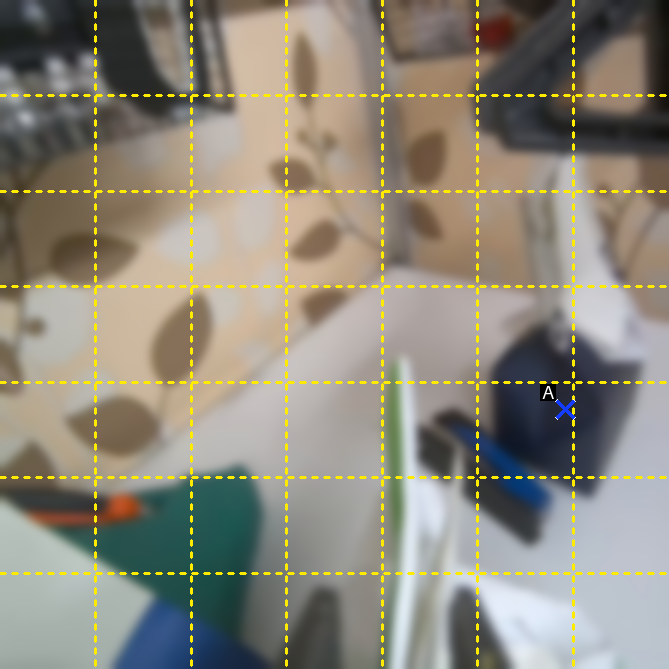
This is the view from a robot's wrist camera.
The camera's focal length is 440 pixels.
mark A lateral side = right
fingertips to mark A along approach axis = 9.0 in
